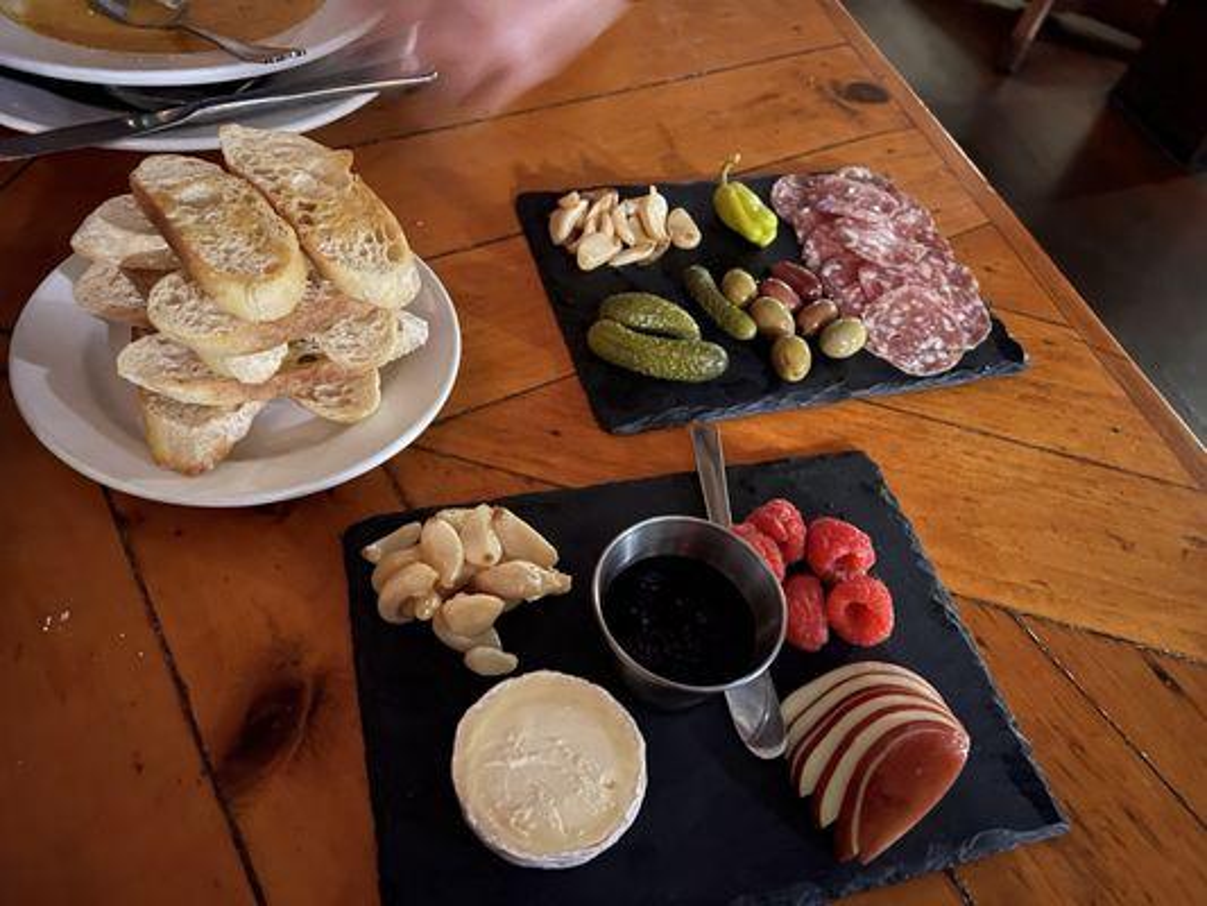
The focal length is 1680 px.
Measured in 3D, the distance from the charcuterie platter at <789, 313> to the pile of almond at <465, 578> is 24.1 centimeters.
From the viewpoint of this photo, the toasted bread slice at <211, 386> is 66.8 centimeters away.
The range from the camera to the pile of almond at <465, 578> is 67.1 centimeters.
